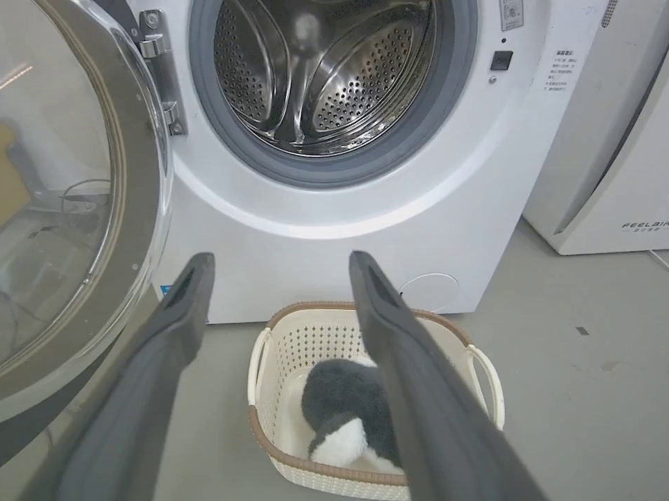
[INFO] the point at (354, 440)–the point at (13, 465) distance (inches): 20.4
[INFO] the point at (400, 181) z distance from camera (inches): 20.3
[INFO] d(the point at (191, 239), the point at (518, 289)) (inches): 27.8
[INFO] shallower of the point at (354, 440) and the point at (368, 86): point at (354, 440)
[INFO] larger camera distance the point at (13, 465) or the point at (518, 289): point at (518, 289)
